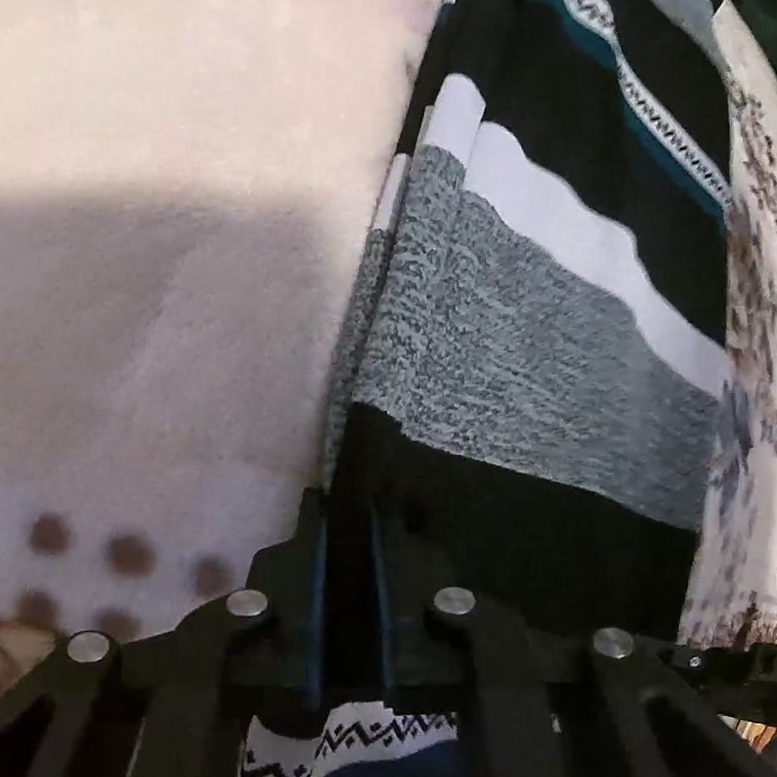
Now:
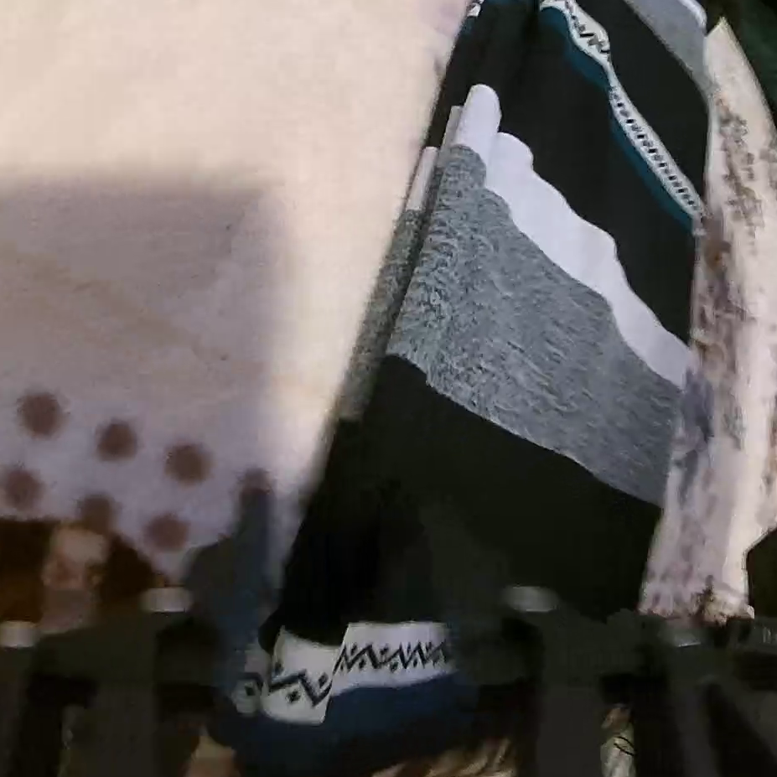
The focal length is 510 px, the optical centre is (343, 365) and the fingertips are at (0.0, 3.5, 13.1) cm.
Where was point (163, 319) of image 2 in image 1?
[89, 398]
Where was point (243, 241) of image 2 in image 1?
[176, 298]
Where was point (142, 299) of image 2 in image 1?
[64, 377]
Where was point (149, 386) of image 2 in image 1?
[80, 475]
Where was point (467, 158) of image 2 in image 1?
[435, 159]
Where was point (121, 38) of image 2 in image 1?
[33, 79]
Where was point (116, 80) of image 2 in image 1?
[27, 128]
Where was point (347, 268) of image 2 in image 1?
[305, 315]
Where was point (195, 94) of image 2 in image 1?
[115, 131]
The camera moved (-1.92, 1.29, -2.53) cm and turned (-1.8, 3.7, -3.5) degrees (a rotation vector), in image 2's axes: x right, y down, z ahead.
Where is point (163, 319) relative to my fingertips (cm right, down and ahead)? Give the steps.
In image 1: (89, 398)
Lens distortion: too large to triangulate
Estimated depth ≈ 13.2 cm
Right of the camera ≈ -4.9 cm
Down from the camera ≈ -1.3 cm
From the fingertips = (right, down, depth) - fingertips = (-4.9, -1.3, 13.2) - (0.0, 3.5, 13.1) = (-4.9, -4.8, 0.1) cm
Between the fingers? no
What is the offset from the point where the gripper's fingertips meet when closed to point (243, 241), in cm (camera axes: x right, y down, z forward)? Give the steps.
In image 1: (176, 298)
Lens distortion: small
Corrected for the turn = (176, 298) rotated by (1.8, -3.7, 3.5) degrees = (143, 268)
Parallax in x = 143 - 243 = -100 px
Pixels from centre = 143 - 343 = -200 px
Depth = (focal length · move right - pixels from centre · move ahead) / parallax = (510 · (-1.92) - (-200) · (-2.53)) / (-100) = (-979.2 - 506) / (-100) = -1485.2 / (-100) = 14.9 cm
Right of the camera = (x - centre x) · depth / focal length = (243 - 343) · 14.9 / 510 = -2.9 cm
Down from the camera = (y - centre y) · depth / focal length = (241 - 365) · 14.9 / 510 = -3.6 cm
From the fingertips = (right, down, depth) - fingertips = (-2.9, -3.6, 14.9) - (0.0, 3.5, 13.1) = (-2.9, -7.1, 1.8) cm
Between the fingers? no
